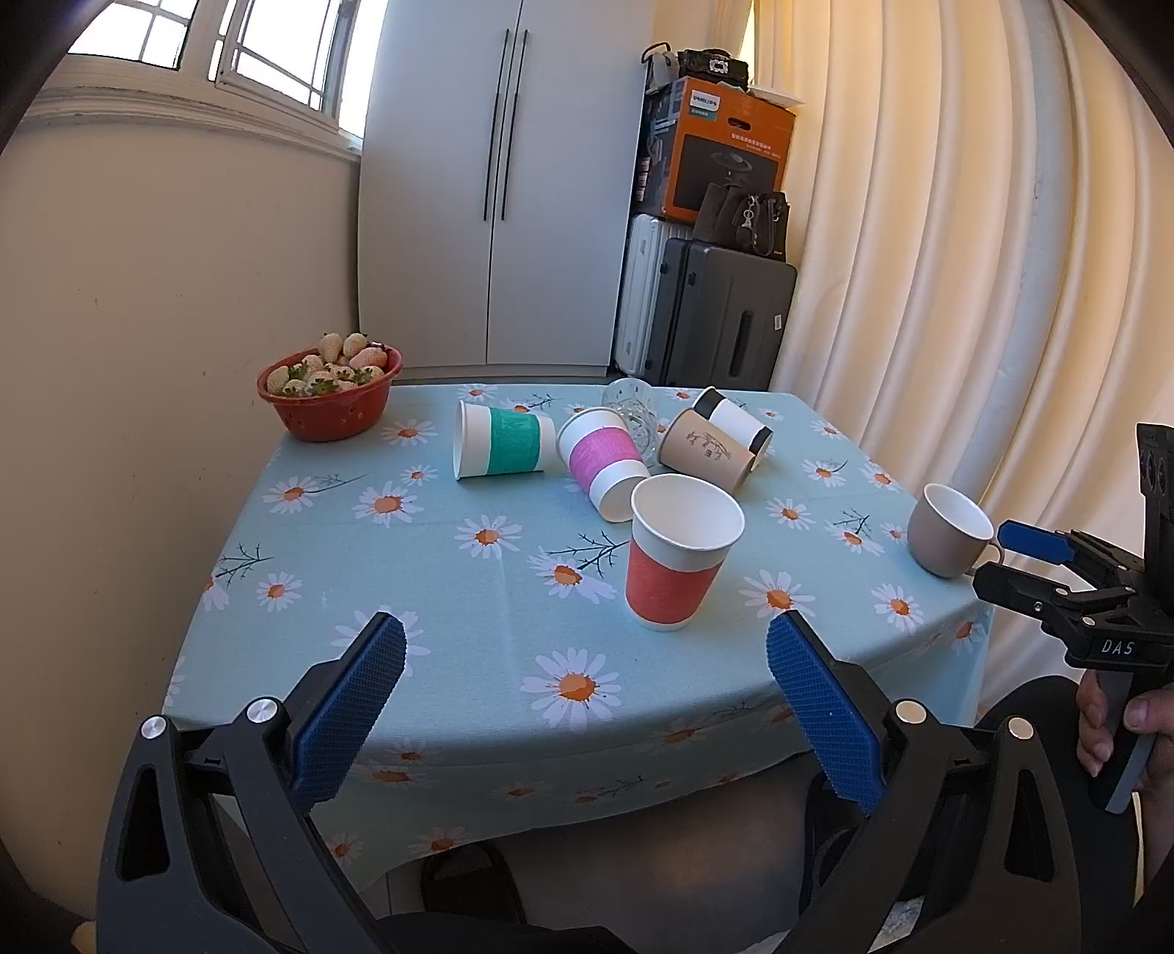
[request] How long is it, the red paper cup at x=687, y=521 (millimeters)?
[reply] Around 106 millimeters long.
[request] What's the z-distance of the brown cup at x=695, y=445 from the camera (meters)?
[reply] Maybe 0.446 meters.
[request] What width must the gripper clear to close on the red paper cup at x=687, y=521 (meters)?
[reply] Maybe 0.059 meters.
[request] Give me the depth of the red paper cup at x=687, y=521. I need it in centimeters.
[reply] 29.7 centimeters, roughly.
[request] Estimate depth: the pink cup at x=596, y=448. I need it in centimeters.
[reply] 39.9 centimeters, roughly.
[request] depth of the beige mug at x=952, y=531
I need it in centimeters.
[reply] Somewhere near 34.3 centimeters.
